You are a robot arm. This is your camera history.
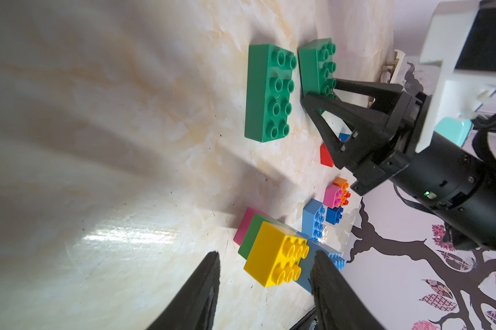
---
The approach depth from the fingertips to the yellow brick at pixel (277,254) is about 1.8 centimeters.
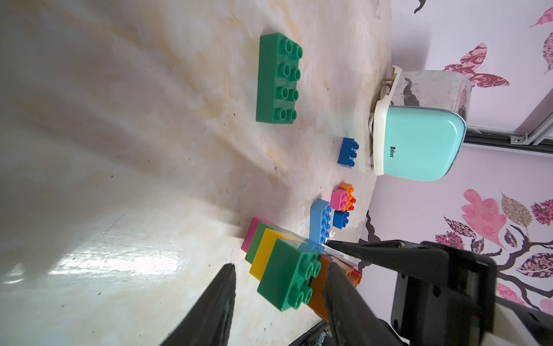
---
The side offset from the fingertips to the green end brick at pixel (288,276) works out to 0.6 centimeters right.
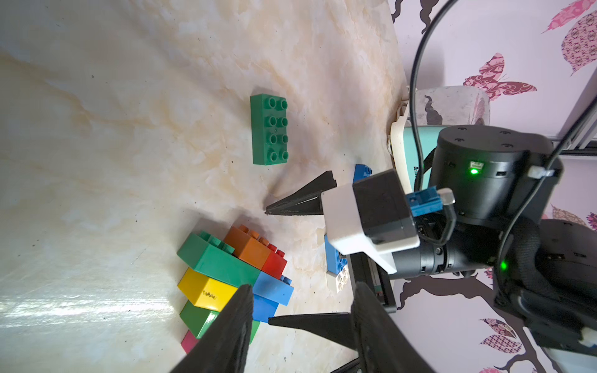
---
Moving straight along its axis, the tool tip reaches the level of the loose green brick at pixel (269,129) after 13.7 centimeters.
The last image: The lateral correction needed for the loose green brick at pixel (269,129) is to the left.
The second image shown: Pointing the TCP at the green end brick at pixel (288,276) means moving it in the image down.
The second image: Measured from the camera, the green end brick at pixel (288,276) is 11.0 centimeters away.
